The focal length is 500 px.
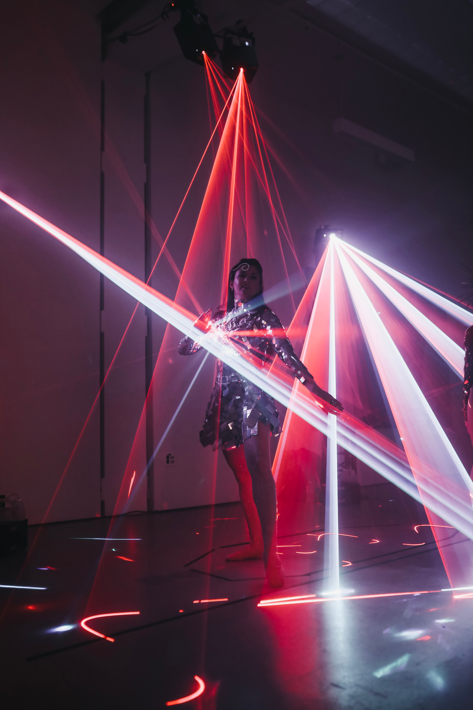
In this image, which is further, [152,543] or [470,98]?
[470,98]

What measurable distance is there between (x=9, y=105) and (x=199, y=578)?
313cm

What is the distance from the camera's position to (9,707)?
1079mm

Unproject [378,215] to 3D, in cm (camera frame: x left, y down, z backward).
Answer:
(-168, -164, -591)

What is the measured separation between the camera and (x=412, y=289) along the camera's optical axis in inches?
248

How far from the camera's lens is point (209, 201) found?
4.21m

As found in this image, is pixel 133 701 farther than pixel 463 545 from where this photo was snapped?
No

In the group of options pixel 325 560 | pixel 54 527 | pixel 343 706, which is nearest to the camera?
pixel 343 706

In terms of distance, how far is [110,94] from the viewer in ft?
12.3

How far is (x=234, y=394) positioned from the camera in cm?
209

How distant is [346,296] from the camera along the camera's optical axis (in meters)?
5.46

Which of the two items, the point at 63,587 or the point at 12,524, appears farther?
the point at 12,524

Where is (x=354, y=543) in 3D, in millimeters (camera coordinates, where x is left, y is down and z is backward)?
(-593, 953, -2529)

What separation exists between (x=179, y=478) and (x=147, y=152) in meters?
2.54

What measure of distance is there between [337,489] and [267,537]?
2.07 m

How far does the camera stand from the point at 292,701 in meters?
1.08

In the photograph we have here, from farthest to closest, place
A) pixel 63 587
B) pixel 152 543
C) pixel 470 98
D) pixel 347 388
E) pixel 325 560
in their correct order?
pixel 470 98 > pixel 347 388 > pixel 152 543 > pixel 325 560 > pixel 63 587

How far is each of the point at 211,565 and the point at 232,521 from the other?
1069 millimetres

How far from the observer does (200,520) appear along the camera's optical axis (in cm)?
329

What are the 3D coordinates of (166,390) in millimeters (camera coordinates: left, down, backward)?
(536, 271, -3824)

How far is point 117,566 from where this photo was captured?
2168 millimetres

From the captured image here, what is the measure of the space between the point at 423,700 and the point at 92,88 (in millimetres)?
3976

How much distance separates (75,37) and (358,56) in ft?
9.49
